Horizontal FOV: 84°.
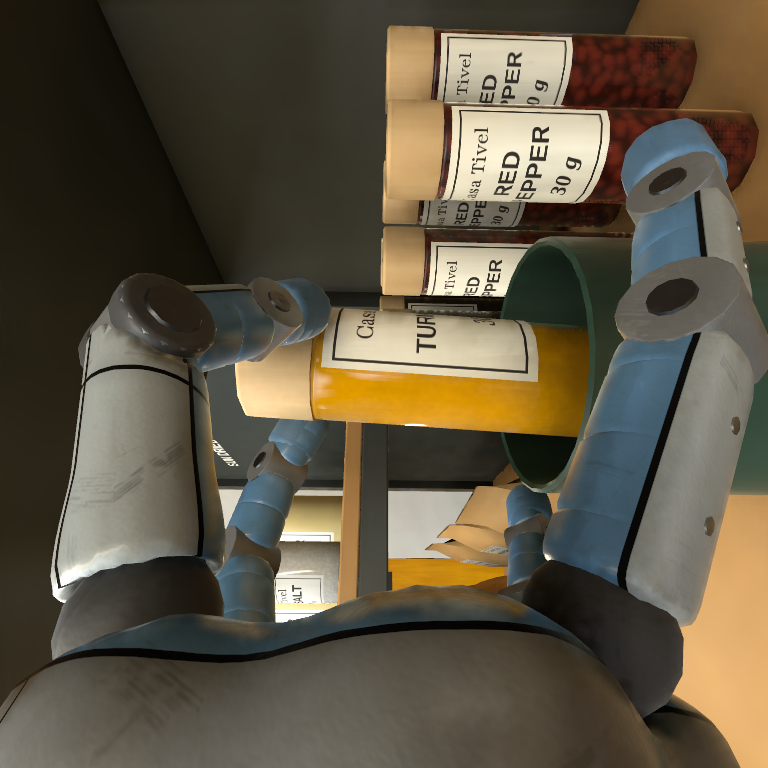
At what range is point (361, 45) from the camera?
0.244m

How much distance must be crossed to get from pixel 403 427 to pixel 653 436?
715mm

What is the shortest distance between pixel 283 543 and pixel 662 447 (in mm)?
388

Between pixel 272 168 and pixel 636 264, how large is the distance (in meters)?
0.308

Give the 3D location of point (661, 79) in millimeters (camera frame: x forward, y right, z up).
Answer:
(186, 122, 134)

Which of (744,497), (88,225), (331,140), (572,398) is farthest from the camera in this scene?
(331,140)

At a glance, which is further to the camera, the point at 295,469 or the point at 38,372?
the point at 38,372

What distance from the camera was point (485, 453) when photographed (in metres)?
0.884

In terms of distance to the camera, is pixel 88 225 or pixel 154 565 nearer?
pixel 154 565

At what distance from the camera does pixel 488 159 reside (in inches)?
6.07

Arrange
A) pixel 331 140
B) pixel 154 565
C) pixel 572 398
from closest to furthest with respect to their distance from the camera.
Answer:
1. pixel 154 565
2. pixel 572 398
3. pixel 331 140

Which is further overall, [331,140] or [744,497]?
[331,140]

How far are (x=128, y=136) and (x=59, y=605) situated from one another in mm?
263

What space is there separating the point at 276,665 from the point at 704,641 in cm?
21.8

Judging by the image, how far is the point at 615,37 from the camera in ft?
0.609

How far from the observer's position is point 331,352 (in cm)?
11.1

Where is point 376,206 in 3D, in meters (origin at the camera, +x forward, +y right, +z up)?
(0.342, -0.006, 0.144)

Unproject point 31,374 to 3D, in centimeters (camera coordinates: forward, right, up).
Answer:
(18.7, -15.6, 0.4)

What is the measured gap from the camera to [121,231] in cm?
25.1

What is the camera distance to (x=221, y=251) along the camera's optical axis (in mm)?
386

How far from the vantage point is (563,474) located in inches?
4.19

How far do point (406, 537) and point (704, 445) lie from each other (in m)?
2.623

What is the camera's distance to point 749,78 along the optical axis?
15.8 cm
